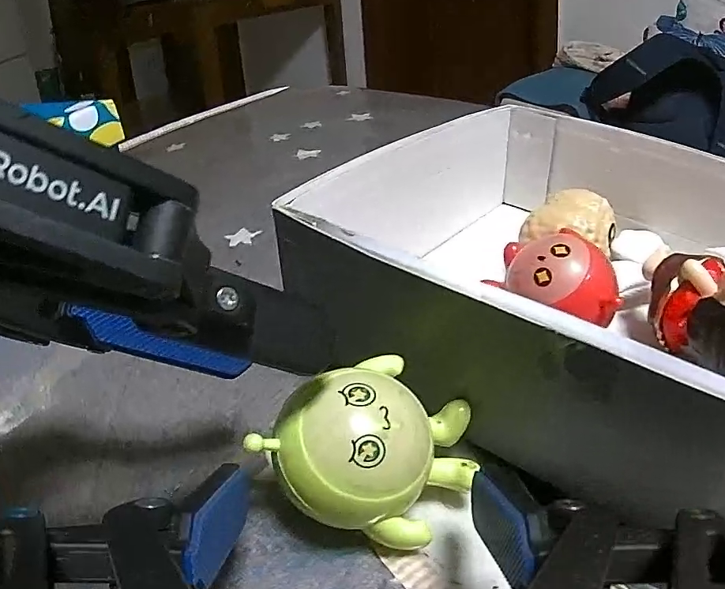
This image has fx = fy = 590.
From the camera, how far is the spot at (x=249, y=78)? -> 296.2 cm
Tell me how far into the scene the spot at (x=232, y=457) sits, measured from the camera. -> 21.4 cm
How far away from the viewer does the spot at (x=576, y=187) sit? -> 33.5 cm
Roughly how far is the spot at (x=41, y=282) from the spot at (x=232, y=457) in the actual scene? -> 13.5 cm
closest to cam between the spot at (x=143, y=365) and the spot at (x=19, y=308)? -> the spot at (x=19, y=308)
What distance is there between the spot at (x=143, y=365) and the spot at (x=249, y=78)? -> 299.1 cm
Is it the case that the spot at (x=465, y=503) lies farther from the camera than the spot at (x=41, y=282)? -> yes
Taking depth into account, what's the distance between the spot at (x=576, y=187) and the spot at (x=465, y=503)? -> 21.9 cm
